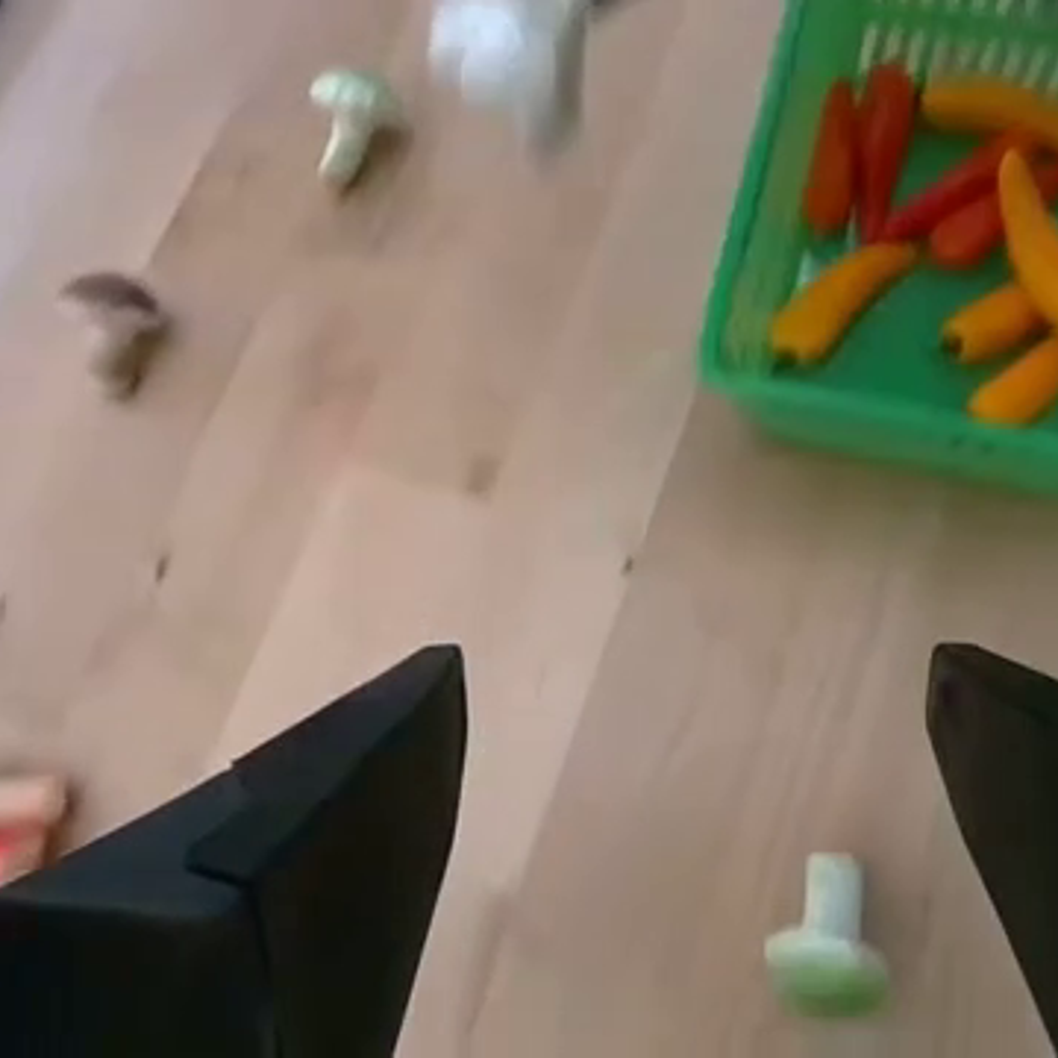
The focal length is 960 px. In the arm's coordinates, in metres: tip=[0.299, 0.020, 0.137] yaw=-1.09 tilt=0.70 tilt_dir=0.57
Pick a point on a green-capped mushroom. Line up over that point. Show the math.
Green-capped mushroom: pixel (827, 938)
Where the gripper would land: (692, 805)
Offset right in the image ~ 0.029 m
Offset up in the image ~ -0.031 m
Image right, in the arm's axes = (cos(yaw), sin(yaw)) = (cos(-1.09), sin(-1.09)) = (0.462, -0.887)
Image up, in the arm's axes = (-sin(yaw), cos(yaw)) = (0.887, 0.462)
Move = offset right * image right + offset up * image up = 0.029 * (0.462, -0.887) + (-0.031) * (0.887, 0.462) = (-0.014, -0.040) m
Target = tip + move = (0.299, 0.020) + (-0.014, -0.040) = (0.285, -0.020) m
Distance to move = sqrt((-0.014)**2 + (-0.040)**2) = 0.042 m
Lined up already (within 0.02 m)? 0.042 >= 0.02, so no
